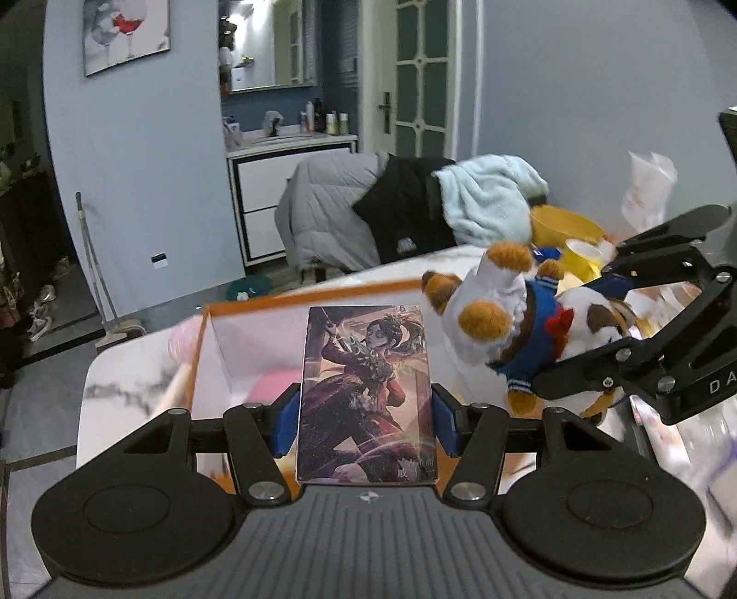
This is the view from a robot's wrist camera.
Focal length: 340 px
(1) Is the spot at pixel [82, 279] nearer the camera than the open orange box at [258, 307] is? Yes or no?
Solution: no
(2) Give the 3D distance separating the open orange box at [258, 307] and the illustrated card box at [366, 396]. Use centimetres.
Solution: The distance is about 24.5 centimetres.
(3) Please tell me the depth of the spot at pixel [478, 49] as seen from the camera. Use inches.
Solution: Maybe 35.1 inches.
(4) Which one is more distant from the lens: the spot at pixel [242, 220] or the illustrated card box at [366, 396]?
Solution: I think the spot at pixel [242, 220].
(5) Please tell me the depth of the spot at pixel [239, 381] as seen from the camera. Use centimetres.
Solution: I'd estimate 37.9 centimetres.
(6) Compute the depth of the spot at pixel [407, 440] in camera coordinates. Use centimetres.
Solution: Roughly 11.4 centimetres.
